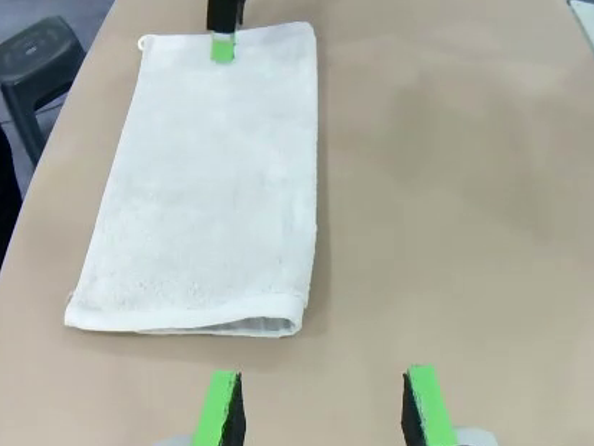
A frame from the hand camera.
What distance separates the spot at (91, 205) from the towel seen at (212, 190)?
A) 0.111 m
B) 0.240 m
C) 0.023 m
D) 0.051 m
A) 0.111 m

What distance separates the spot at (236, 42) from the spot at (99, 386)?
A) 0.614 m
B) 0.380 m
B) 0.380 m

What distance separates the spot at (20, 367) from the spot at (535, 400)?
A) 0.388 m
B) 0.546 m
A) 0.388 m

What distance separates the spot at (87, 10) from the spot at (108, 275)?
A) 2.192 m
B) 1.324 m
A) 2.192 m

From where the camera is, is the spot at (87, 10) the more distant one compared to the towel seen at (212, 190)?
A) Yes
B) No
A) Yes

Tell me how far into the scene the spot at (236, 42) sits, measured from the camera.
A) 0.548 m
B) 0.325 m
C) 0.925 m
A) 0.548 m

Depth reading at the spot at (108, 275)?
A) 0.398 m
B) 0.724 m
A) 0.398 m

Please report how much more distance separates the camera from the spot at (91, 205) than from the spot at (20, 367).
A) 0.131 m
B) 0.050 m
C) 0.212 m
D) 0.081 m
D) 0.081 m

